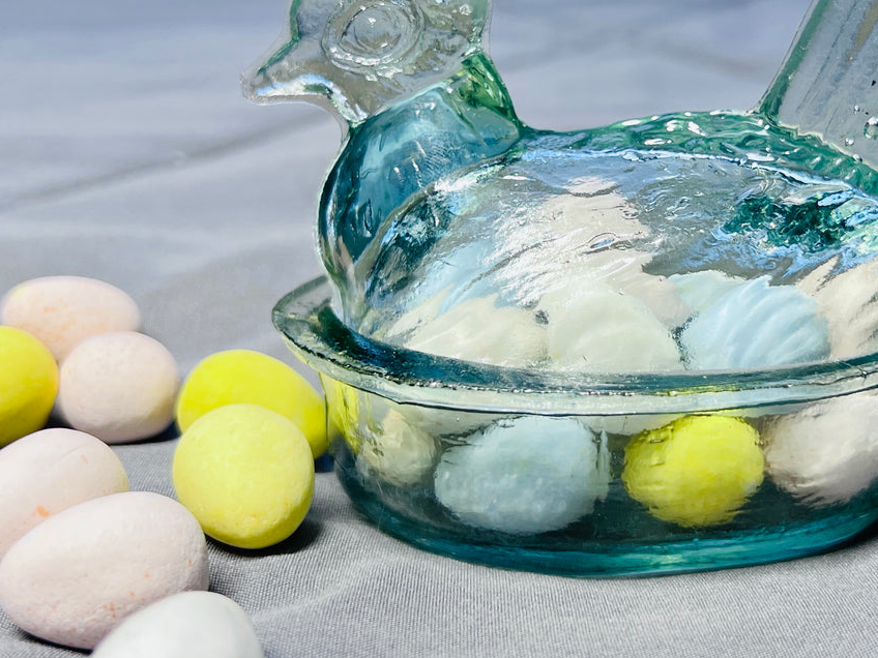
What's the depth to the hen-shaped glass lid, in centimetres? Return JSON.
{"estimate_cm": 31.8}
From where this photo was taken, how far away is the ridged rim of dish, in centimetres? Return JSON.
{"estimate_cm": 29.0}
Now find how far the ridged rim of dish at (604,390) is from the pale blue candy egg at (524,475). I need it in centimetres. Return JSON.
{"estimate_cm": 1.8}
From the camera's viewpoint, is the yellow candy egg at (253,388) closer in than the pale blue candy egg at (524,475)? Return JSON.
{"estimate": false}
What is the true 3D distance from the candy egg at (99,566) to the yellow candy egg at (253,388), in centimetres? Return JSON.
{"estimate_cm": 6.2}
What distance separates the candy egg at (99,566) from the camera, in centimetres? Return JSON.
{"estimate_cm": 28.6}
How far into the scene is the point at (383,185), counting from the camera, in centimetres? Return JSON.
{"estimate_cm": 32.7}
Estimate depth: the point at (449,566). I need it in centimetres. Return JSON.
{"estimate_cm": 31.0}
